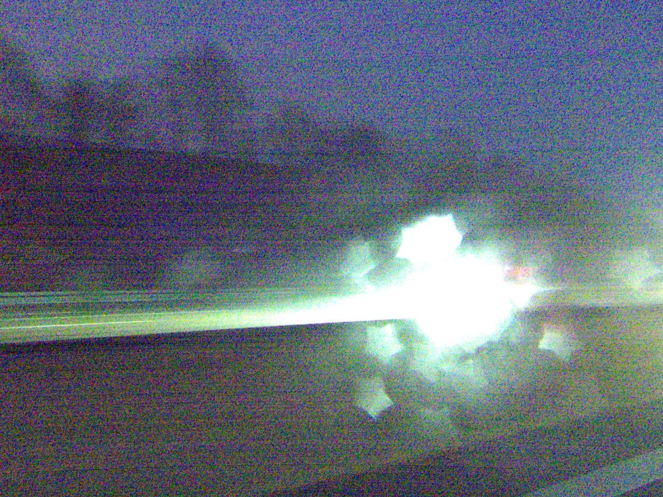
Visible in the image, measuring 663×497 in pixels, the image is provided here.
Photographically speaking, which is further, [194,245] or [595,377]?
[194,245]

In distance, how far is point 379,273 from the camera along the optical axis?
123 ft

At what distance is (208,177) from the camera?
4218 centimetres

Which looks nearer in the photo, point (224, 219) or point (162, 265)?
point (162, 265)

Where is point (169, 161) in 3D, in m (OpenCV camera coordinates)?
(-13.53, -7.02, 40.58)

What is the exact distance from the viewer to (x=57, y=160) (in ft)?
113

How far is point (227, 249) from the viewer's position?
33596 millimetres

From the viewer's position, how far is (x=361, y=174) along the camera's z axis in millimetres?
50300

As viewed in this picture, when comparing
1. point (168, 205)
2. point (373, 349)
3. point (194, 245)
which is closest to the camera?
point (373, 349)

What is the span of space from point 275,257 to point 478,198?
111 feet

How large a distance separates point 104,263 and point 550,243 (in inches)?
1451

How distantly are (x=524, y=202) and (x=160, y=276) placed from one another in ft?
165

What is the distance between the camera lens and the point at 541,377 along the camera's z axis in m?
4.83

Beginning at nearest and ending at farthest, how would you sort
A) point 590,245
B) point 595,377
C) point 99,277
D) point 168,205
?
point 595,377, point 99,277, point 168,205, point 590,245

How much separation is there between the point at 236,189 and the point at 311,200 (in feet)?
20.9

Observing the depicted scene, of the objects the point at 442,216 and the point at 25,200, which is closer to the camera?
the point at 25,200

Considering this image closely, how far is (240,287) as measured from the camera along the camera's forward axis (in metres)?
30.7

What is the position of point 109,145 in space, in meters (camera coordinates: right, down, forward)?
(-17.41, -7.77, 37.98)

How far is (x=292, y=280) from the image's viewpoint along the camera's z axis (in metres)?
32.9

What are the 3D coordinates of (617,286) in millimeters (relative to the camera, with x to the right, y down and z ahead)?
(4707, 606, 8159)

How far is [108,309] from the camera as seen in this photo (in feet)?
66.6

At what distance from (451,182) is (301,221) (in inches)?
962

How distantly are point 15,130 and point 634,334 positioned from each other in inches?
1581
